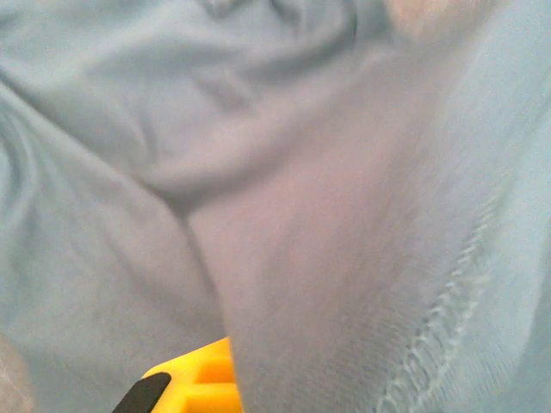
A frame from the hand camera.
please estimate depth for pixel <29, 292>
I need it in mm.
209 mm.
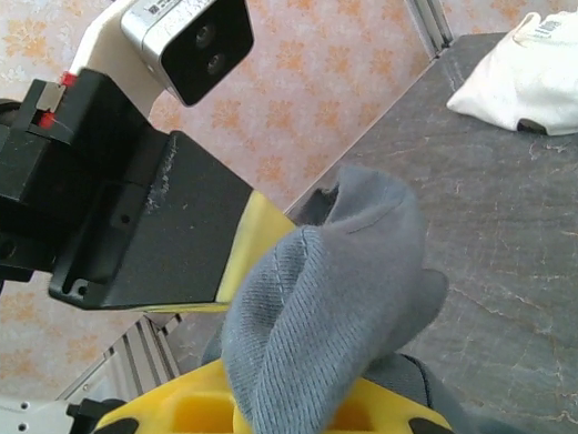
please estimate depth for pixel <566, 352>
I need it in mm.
344 mm.
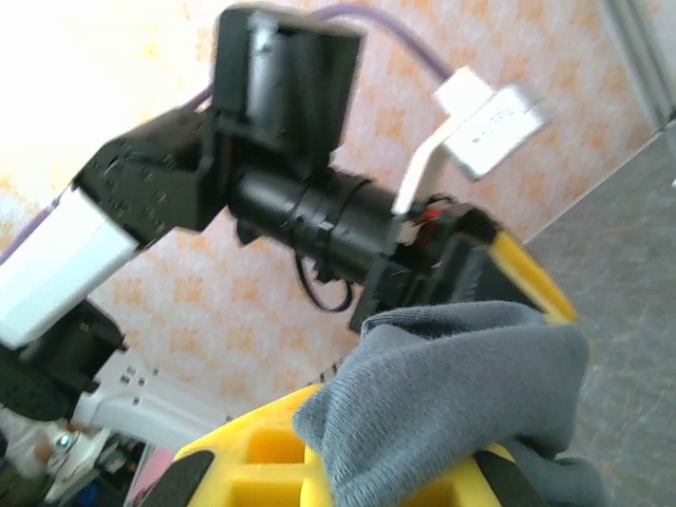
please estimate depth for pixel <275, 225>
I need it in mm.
233 mm.
